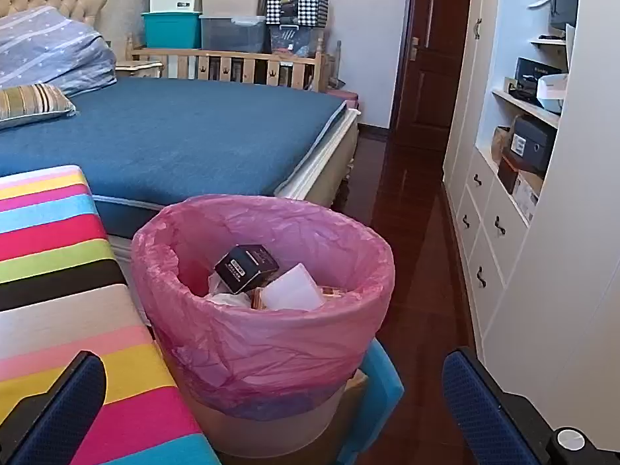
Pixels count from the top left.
[request] How wide should I open the fingers to get around the pink bag at (248, 364) in cm? Round it.
[reply] 20 cm
[request] Can you see whether the small black box at (248, 265) or the blue sheet at (149, 143) is farther from the camera?
[reply] The blue sheet
[request] Work out how far the pink bag at (248, 364) is from the camera's viewpoint. (Unit: cm) Round it.
[reply] 30 cm
